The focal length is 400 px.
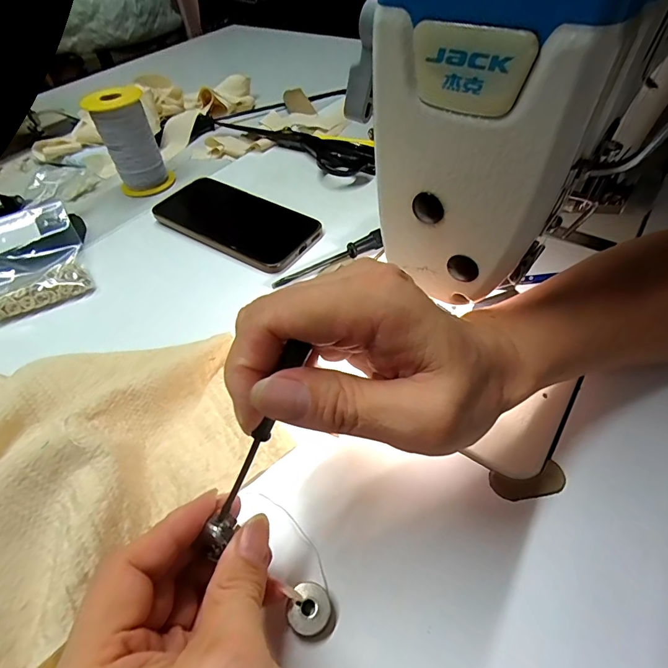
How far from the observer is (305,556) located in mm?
208

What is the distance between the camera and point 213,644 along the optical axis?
130 millimetres

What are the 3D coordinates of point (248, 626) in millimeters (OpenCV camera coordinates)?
(-30, 102, 140)

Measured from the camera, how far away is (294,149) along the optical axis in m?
0.491

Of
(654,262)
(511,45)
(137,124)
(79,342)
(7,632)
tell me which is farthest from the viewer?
(137,124)

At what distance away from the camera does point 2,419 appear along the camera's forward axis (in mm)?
233

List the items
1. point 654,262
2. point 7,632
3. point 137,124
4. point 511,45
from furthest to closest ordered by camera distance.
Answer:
point 137,124
point 654,262
point 7,632
point 511,45

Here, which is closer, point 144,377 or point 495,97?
point 495,97

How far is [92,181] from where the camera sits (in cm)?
46.8

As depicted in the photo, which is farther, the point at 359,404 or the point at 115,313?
the point at 115,313

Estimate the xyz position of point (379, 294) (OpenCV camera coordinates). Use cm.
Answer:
(1.6, -1.3, 13.8)

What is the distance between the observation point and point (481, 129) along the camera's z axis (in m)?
0.150

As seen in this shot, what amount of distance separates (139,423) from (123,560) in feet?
0.349

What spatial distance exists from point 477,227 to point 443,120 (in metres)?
0.047

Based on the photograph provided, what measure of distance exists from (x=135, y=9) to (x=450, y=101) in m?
1.501

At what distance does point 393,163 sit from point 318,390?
0.362 feet

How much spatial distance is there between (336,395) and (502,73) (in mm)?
122

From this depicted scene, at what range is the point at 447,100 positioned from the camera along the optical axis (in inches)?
5.98

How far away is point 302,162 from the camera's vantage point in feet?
1.560

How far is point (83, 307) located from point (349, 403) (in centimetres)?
29.2

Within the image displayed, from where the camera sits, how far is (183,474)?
0.747ft

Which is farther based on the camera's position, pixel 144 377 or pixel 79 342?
pixel 79 342

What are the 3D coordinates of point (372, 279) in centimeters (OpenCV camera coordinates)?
(1.3, -1.9, 14.1)
